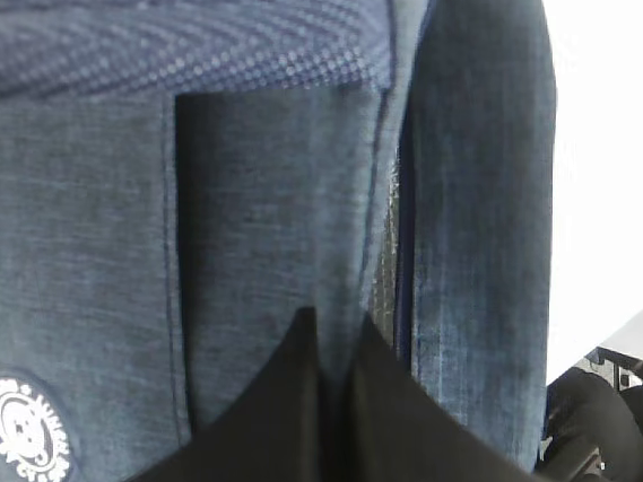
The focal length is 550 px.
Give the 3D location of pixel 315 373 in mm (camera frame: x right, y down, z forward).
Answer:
(-1, 21, 91)

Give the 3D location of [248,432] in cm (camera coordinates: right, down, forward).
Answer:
(-0.9, 2.4, 7.2)

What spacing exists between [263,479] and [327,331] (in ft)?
0.146

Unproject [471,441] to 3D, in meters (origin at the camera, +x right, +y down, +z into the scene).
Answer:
(0.019, 0.025, 0.072)

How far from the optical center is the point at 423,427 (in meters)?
0.075

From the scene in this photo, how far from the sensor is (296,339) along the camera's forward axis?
0.332ft

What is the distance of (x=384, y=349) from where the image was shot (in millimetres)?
99

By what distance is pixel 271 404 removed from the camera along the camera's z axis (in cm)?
8.0

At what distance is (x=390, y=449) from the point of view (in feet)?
0.227

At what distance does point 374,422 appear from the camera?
76 millimetres

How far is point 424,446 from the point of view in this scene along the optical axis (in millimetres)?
70

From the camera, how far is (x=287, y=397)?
8.2cm

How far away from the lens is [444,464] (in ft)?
0.216
